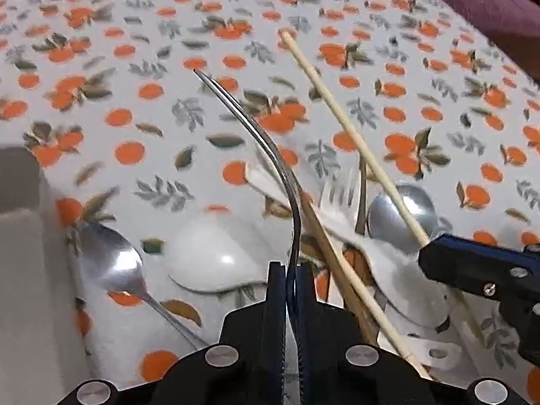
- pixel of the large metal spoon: 388,223
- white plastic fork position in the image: 342,199
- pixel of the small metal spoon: 114,259
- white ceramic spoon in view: Y.
